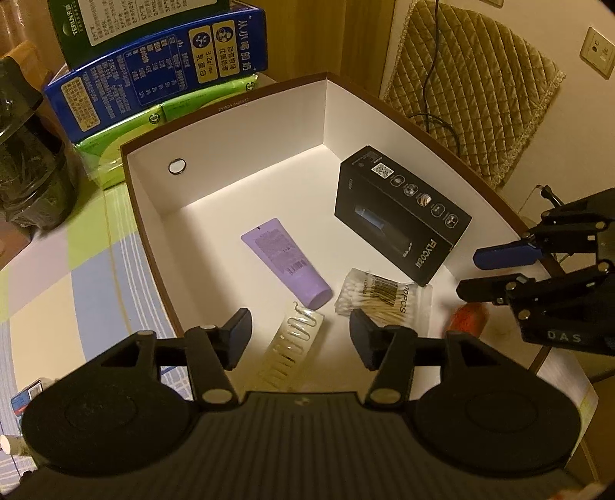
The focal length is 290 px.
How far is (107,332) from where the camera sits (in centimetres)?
24.5

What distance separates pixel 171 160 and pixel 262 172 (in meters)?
0.12

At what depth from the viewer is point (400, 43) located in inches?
23.65

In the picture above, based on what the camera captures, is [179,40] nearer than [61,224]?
Yes

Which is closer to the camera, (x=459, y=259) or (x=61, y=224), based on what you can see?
(x=459, y=259)

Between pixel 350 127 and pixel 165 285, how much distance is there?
268 millimetres

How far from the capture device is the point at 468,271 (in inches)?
10.19

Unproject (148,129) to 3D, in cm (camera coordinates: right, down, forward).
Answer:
(-19.7, -14.9, 31.0)

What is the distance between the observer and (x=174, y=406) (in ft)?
0.17

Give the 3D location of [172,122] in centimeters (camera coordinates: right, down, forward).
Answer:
(-12.7, -12.0, 24.2)

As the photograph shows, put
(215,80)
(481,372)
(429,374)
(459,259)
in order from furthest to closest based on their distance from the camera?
1. (215,80)
2. (459,259)
3. (429,374)
4. (481,372)

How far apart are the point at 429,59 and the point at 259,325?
731 mm

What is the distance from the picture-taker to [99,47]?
7.83 inches

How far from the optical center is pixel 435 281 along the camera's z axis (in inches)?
11.01

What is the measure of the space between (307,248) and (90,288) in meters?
0.26

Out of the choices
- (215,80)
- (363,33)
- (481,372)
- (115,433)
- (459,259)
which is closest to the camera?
(115,433)

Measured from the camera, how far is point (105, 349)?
0.23 metres

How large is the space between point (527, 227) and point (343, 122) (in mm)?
238

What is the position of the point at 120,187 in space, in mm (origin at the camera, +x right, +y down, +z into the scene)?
(-264, -84, 353)

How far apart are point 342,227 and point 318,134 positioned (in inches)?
5.59

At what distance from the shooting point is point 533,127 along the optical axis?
1.441 ft

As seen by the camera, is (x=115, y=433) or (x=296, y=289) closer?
(x=115, y=433)

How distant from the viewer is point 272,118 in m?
0.30
